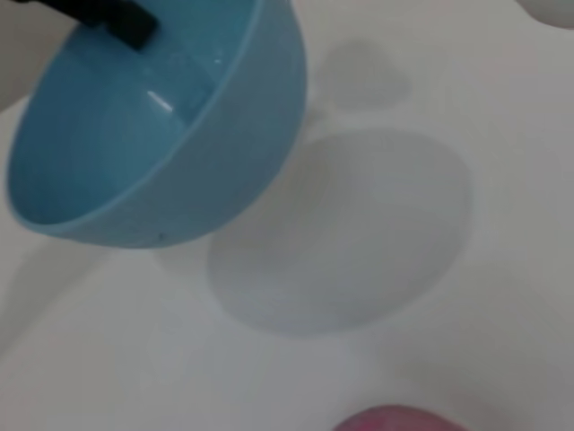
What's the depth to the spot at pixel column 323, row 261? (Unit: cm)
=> Roughly 30 cm.
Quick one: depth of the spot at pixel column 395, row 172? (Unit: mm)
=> 322 mm or so.
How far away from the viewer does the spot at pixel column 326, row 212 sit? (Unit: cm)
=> 33 cm.
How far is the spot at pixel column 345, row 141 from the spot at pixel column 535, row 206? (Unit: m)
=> Close to 0.13 m.
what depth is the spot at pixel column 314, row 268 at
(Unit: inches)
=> Approximately 12 in.
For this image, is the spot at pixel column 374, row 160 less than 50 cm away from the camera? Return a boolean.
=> True
